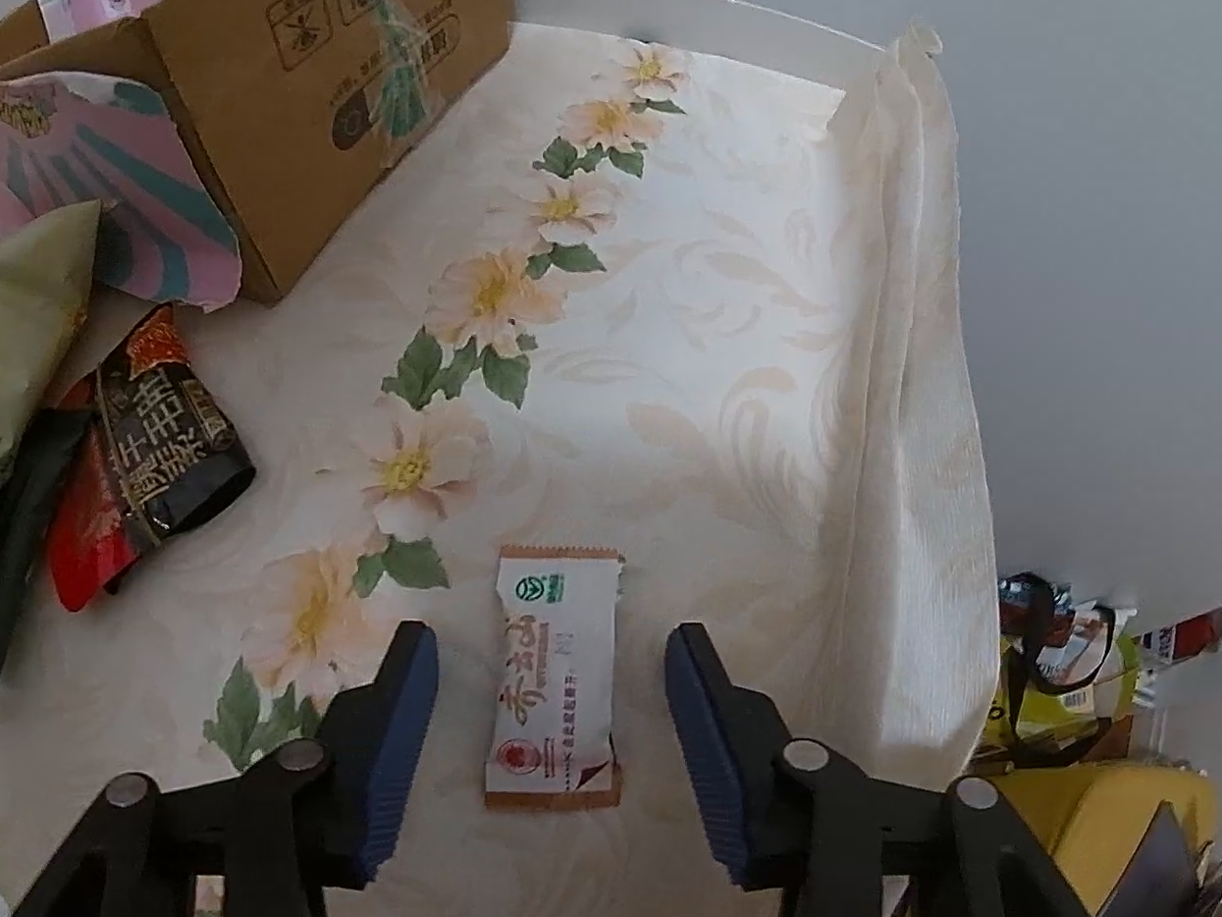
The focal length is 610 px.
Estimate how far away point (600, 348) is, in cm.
15.5
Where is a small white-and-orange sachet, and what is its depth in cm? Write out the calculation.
Location: (557, 682)
Endpoints: (502, 677), (613, 678)
Apparent size = √((613 − 502)² + (678 − 677)²) = 111 px
Real size ≈ 2.3 cm
Distance = focal length × real size ÷ apparent size = 610 × 2.3 ÷ 111 = 12.6 cm
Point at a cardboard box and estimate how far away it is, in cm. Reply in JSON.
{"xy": [341, 44], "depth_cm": 12.8}
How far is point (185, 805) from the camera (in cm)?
6.6
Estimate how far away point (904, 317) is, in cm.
11.1
